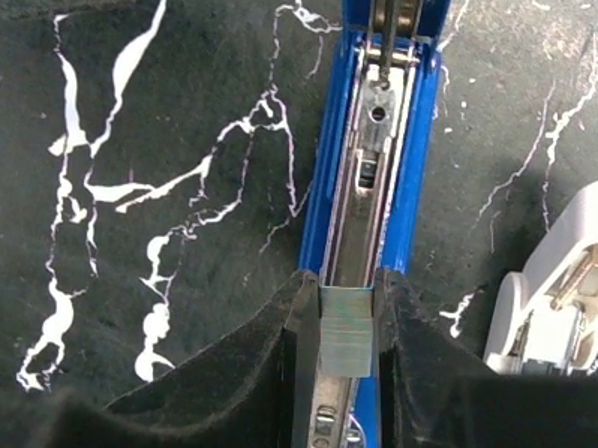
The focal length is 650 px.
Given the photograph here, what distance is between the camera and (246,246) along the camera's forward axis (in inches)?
8.55

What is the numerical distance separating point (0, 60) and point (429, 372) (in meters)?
0.186

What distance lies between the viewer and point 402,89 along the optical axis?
0.562ft

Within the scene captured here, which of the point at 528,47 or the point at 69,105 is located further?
the point at 69,105

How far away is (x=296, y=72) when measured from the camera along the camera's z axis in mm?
202

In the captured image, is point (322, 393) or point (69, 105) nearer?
point (322, 393)

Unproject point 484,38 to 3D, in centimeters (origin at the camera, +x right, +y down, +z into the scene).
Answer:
(5.7, -5.7, 19.1)

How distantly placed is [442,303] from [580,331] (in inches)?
1.79

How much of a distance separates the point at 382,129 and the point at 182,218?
0.078m

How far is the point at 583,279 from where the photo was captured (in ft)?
0.516

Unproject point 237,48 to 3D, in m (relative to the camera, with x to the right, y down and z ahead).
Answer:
(-0.018, -0.054, 0.204)

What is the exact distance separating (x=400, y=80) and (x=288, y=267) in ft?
0.249

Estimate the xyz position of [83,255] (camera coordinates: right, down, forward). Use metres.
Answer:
(-0.071, 0.010, 0.227)

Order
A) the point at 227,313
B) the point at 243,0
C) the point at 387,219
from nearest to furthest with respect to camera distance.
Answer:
the point at 387,219
the point at 243,0
the point at 227,313

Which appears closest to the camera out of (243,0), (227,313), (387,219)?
(387,219)

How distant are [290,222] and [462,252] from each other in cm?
5.7

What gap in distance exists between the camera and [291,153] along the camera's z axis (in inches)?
8.19

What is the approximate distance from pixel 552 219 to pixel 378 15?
0.094 m

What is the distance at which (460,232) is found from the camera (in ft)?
0.673

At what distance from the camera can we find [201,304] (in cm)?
22.4

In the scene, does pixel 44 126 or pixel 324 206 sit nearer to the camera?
pixel 324 206

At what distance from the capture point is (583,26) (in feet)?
0.609

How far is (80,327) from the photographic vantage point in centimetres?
23.3
